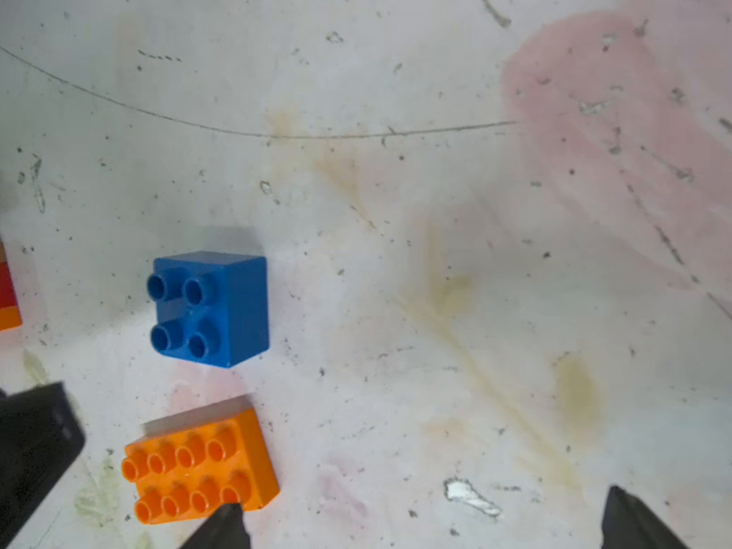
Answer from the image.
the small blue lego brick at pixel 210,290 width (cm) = 4
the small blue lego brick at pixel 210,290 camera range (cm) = 15
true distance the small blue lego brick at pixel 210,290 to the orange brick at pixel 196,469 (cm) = 7
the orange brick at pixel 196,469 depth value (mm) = 177
